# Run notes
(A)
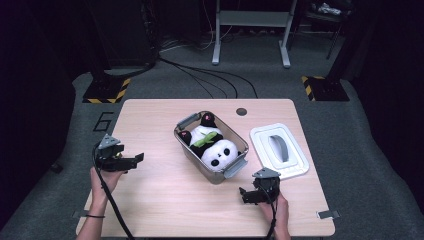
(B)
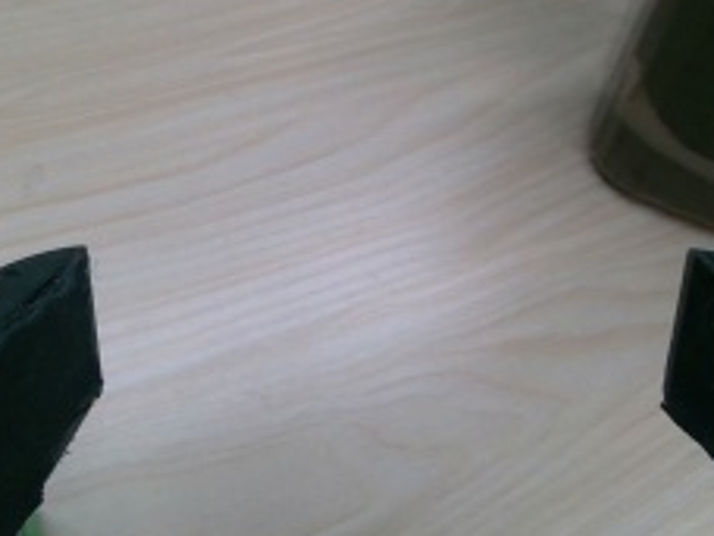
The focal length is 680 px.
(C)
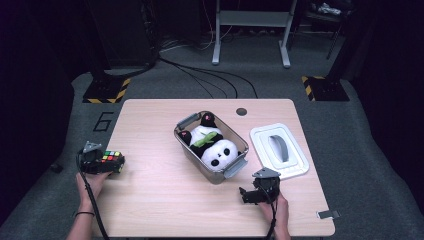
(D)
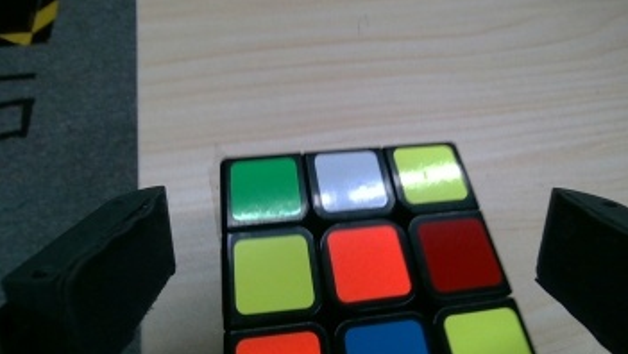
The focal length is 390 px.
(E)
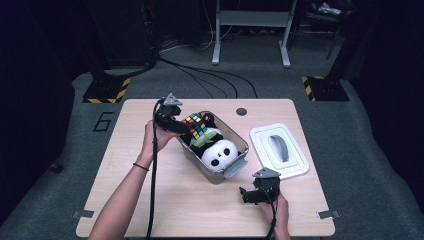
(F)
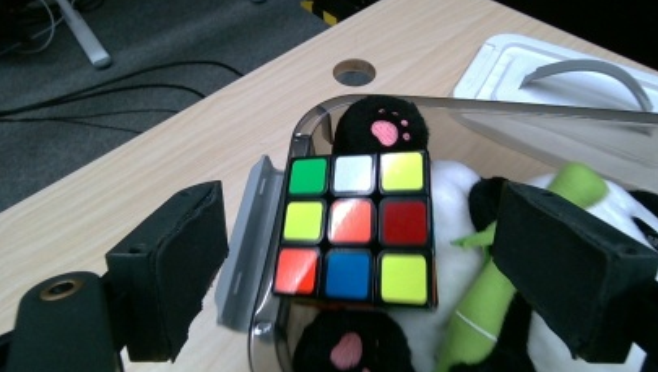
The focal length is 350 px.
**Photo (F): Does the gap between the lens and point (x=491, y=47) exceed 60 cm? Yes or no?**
No.

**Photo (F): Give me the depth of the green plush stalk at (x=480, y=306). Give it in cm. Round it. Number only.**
15

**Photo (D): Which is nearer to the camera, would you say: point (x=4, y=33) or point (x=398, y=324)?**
point (x=398, y=324)

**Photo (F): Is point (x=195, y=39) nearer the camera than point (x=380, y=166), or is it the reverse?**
point (x=380, y=166)

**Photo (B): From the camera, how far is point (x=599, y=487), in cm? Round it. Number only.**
20

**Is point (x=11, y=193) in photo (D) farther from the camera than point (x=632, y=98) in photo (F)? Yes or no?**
Yes.

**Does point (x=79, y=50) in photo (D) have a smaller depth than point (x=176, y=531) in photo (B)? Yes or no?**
No.

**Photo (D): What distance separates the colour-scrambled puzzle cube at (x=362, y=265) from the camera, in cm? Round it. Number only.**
8

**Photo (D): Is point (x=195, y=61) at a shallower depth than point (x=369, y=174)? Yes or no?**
No.

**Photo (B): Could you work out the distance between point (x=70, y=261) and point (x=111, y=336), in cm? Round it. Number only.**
13

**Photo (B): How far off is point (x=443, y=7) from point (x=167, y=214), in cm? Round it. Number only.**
17

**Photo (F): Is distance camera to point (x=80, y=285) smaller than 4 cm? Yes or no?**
No.

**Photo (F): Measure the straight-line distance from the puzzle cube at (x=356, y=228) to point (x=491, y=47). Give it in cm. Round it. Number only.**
38

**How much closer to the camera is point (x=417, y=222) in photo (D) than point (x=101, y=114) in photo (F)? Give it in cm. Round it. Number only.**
119

